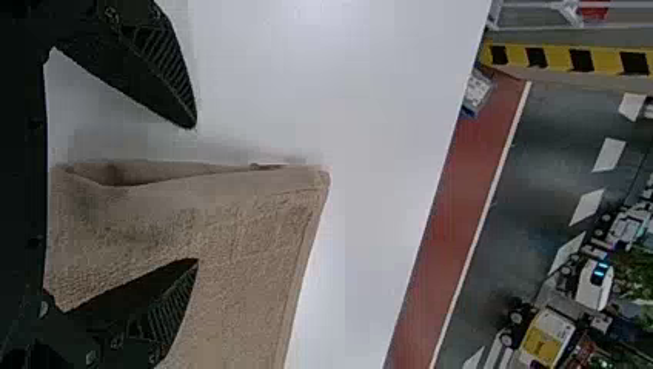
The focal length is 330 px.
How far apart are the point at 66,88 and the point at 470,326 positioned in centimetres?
417.7

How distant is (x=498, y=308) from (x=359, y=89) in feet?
15.403

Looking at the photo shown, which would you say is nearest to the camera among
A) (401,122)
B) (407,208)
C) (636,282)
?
(401,122)

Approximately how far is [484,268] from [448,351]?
959 millimetres

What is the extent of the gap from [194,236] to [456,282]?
3.120 metres

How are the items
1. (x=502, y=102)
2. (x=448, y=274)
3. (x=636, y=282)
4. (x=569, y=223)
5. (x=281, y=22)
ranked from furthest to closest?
(x=636, y=282)
(x=569, y=223)
(x=448, y=274)
(x=502, y=102)
(x=281, y=22)

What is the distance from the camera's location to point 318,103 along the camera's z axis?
228 mm

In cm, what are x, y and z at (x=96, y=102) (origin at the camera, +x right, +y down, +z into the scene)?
(-10.3, -3.6, 14.8)

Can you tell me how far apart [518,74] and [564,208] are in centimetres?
357.0

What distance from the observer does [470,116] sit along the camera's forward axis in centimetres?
183.9

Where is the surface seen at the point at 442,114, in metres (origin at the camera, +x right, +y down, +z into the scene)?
(0.115, -0.068, 0.330)

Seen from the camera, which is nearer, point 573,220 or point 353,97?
point 353,97

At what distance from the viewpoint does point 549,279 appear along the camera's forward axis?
566.5 centimetres

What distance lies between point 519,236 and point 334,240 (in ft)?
13.251

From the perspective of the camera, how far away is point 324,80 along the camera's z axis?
224 mm

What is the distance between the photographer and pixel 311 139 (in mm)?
235

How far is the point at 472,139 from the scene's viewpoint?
7.527 feet

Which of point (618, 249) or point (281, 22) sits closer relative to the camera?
point (281, 22)

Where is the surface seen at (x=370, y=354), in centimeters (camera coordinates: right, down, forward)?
(5.3, 21.0, 40.5)

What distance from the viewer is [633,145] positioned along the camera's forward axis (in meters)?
6.856

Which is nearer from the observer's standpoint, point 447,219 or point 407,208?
point 407,208

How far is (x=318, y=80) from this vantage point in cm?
22.1

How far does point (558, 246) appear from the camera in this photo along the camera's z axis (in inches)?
208.50
